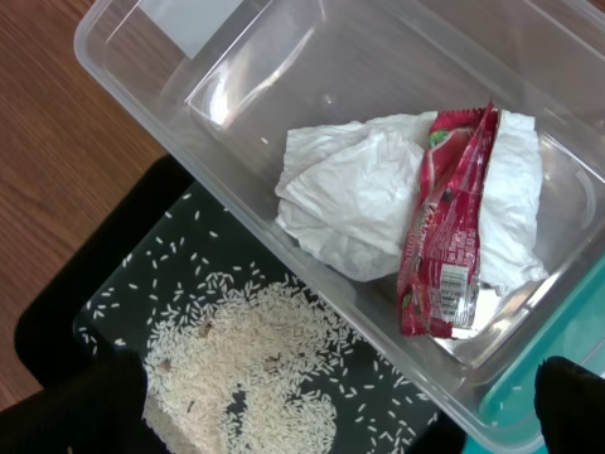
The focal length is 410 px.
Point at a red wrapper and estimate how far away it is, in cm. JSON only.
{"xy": [437, 288], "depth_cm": 23.8}
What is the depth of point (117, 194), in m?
0.326
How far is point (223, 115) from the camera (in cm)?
31.2
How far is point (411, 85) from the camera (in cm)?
30.0
